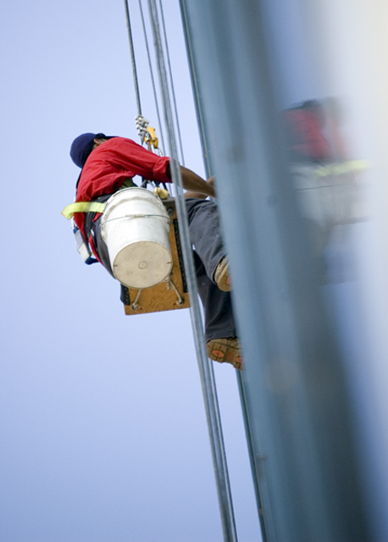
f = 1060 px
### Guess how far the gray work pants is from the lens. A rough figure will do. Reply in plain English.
15 feet, roughly.

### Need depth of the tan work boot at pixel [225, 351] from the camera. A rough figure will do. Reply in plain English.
The camera is 15 feet from the tan work boot at pixel [225, 351].

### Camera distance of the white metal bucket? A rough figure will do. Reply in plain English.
The depth is 14 feet.

